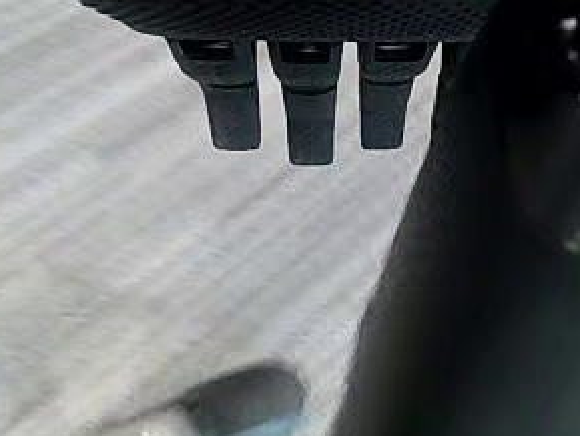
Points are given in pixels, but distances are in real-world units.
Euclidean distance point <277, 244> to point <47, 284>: 0.20 meters
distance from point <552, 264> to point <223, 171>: 0.57 meters
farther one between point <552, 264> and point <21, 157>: point <21, 157>
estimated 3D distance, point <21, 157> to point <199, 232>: 0.17 meters
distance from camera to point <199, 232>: 0.59 meters
